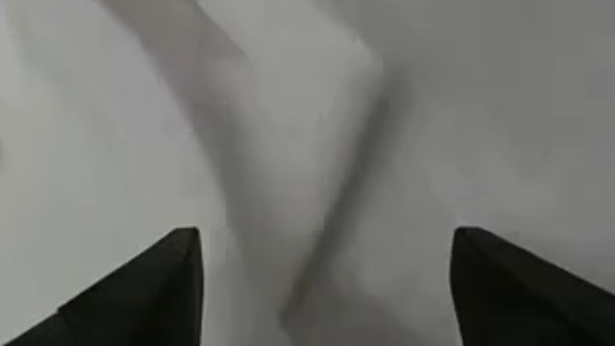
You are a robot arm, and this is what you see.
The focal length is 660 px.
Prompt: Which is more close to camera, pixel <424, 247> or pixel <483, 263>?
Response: Pixel <483, 263>

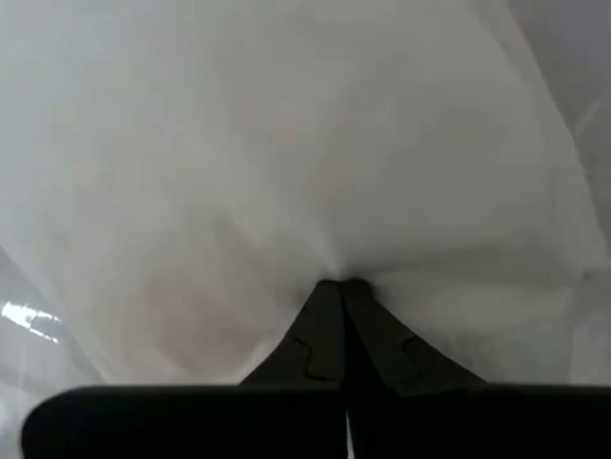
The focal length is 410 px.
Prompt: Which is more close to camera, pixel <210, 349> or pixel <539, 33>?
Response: Pixel <539, 33>

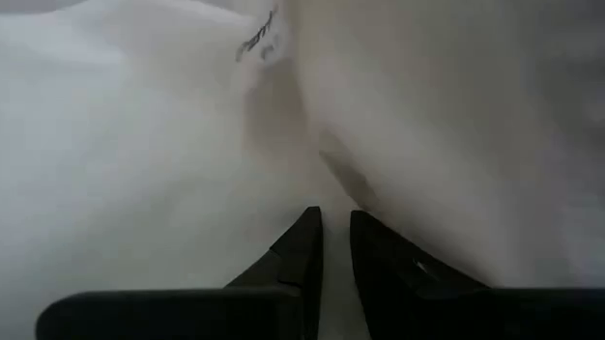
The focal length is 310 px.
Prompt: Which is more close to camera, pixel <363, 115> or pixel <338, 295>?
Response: Pixel <338, 295>

